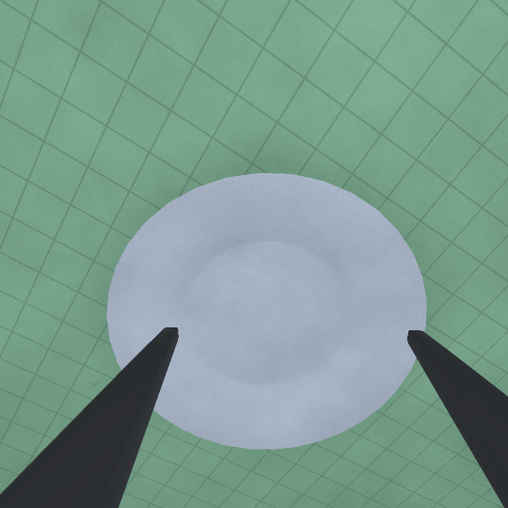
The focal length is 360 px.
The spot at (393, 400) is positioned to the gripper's right.
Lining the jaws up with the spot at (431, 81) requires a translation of 0.05 m right and 0.08 m up.
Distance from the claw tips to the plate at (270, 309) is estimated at 0.05 m.
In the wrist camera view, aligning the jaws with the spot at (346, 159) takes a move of 0.02 m right and 0.05 m up.
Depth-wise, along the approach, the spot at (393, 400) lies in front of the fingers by 0.05 m.
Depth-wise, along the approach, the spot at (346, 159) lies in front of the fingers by 0.05 m.
